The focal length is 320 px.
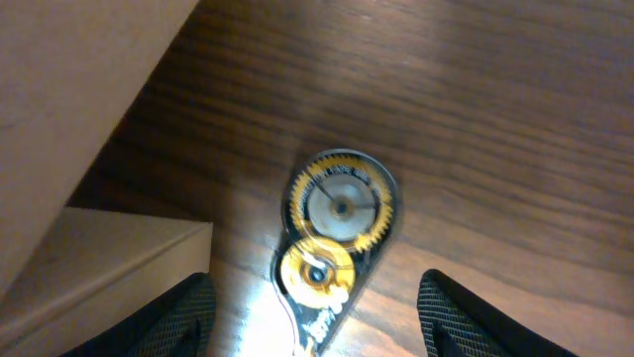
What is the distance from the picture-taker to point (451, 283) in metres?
0.085

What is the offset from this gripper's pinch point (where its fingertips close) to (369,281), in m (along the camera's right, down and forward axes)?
(0.024, 0.010, 0.045)

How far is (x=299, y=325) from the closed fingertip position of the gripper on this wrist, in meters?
0.044

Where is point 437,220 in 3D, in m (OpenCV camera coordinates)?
(0.053, 0.019, 0.137)

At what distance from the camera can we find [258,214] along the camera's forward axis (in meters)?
0.140

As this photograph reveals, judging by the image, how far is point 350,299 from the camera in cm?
13.0

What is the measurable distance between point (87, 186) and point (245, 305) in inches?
3.45

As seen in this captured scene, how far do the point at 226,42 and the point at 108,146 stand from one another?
69 mm

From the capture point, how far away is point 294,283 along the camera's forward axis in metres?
0.128

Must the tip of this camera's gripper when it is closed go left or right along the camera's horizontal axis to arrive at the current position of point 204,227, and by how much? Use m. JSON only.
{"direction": "left", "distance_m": 0.046}

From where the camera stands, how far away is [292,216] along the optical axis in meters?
0.128

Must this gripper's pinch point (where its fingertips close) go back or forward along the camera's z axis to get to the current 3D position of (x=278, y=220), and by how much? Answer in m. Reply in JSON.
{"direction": "forward", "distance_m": 0.045}

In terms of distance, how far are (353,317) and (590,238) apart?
10.6 centimetres

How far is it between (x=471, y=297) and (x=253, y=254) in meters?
0.091

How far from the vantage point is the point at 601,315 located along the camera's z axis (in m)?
0.137

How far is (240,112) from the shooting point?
0.137 metres

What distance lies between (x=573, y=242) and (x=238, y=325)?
149 mm

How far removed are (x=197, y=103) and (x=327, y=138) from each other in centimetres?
5.8

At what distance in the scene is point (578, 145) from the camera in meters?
0.132

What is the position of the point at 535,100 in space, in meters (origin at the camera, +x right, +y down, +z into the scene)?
(0.092, -0.032, 0.132)

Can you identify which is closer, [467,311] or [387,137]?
[467,311]

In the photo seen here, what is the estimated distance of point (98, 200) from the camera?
0.142 metres

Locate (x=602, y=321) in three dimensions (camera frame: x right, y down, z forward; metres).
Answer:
(0.124, 0.062, 0.137)

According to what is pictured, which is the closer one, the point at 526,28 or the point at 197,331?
the point at 197,331
